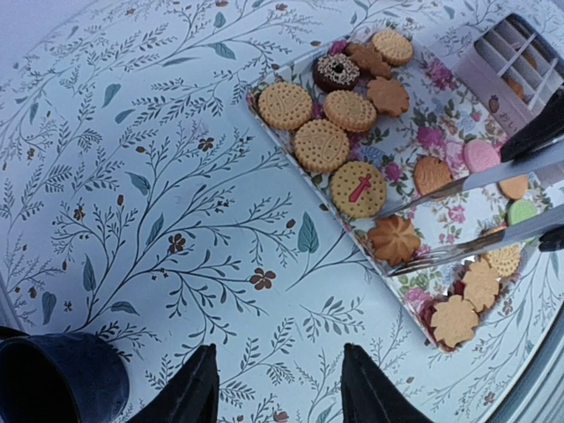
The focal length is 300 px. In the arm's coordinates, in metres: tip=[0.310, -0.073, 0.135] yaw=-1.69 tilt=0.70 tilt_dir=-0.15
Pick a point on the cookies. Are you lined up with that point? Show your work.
Cookies: at (322, 145)
Going straight down, the gripper lands at: (276, 318)
Gap right in the image ≈ 0.038 m
Gap up in the image ≈ 0.137 m
Image right, in the arm's axes = (cos(yaw), sin(yaw)) = (cos(-1.69), sin(-1.69)) = (-0.119, -0.993)
Image up, in the arm's axes = (-sin(yaw), cos(yaw)) = (0.993, -0.119)
Move = gap right * image right + gap up * image up = 0.038 * (-0.119, -0.993) + 0.137 * (0.993, -0.119) = (0.132, -0.054) m
Goal = tip + move = (0.310, -0.073) + (0.132, -0.054) = (0.442, -0.127) m
Distance to move = sqrt(0.132^2 + (-0.054)^2) = 0.143 m
Lined up (within 0.02 m)? 0.143 >= 0.02, so no
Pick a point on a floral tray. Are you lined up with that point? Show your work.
Floral tray: at (441, 141)
Going straight down, the gripper lands at: (276, 318)
Gap right in the image ≈ 0.161 m
Gap up in the image ≈ 0.155 m
Image right, in the arm's axes = (cos(yaw), sin(yaw)) = (cos(-1.69), sin(-1.69)) = (-0.119, -0.993)
Image up, in the arm's axes = (-sin(yaw), cos(yaw)) = (0.993, -0.119)
Move = gap right * image right + gap up * image up = 0.161 * (-0.119, -0.993) + 0.155 * (0.993, -0.119) = (0.135, -0.178) m
Goal = tip + move = (0.310, -0.073) + (0.135, -0.178) = (0.445, -0.251) m
Distance to move = sqrt(0.135^2 + (-0.178)^2) = 0.223 m
Lined up (within 0.02 m)? 0.223 >= 0.02, so no
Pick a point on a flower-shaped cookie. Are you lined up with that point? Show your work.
Flower-shaped cookie: at (393, 238)
Going straight down, the gripper lands at: (276, 318)
Gap right in the image ≈ 0.092 m
Gap up in the image ≈ 0.060 m
Image right, in the arm's axes = (cos(yaw), sin(yaw)) = (cos(-1.69), sin(-1.69)) = (-0.119, -0.993)
Image up, in the arm's axes = (-sin(yaw), cos(yaw)) = (0.993, -0.119)
Move = gap right * image right + gap up * image up = 0.092 * (-0.119, -0.993) + 0.060 * (0.993, -0.119) = (0.049, -0.098) m
Goal = tip + move = (0.310, -0.073) + (0.049, -0.098) = (0.359, -0.171) m
Distance to move = sqrt(0.049^2 + (-0.098)^2) = 0.110 m
Lined up (within 0.02 m)? 0.110 >= 0.02, so no
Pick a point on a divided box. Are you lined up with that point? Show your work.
Divided box: at (520, 63)
Going straight down, the gripper lands at: (276, 318)
Gap right in the image ≈ 0.290 m
Gap up in the image ≈ 0.257 m
Image right, in the arm's axes = (cos(yaw), sin(yaw)) = (cos(-1.69), sin(-1.69)) = (-0.119, -0.993)
Image up, in the arm's axes = (-sin(yaw), cos(yaw)) = (0.993, -0.119)
Move = gap right * image right + gap up * image up = 0.290 * (-0.119, -0.993) + 0.257 * (0.993, -0.119) = (0.221, -0.319) m
Goal = tip + move = (0.310, -0.073) + (0.221, -0.319) = (0.531, -0.392) m
Distance to move = sqrt(0.221^2 + (-0.319)^2) = 0.388 m
Lined up (within 0.02 m)? 0.388 >= 0.02, so no
